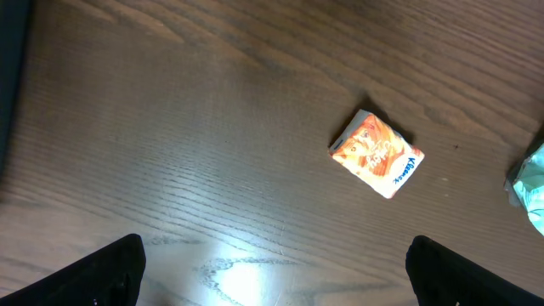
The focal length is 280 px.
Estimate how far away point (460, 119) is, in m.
0.28
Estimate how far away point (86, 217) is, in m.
0.27
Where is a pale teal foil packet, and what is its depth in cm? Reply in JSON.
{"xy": [528, 186], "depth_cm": 28.7}
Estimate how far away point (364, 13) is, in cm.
25.6
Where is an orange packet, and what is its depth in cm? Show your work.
Position in the image: (371, 150)
Endpoints: (345, 130), (408, 178)
Apparent span = sqrt((408 - 345)^2 + (178 - 130)^2) = 79 px
Real span: about 7.4 cm
Depth = focal length * real span / apparent span = 280 * 7.4 / 79 = 26.2 cm
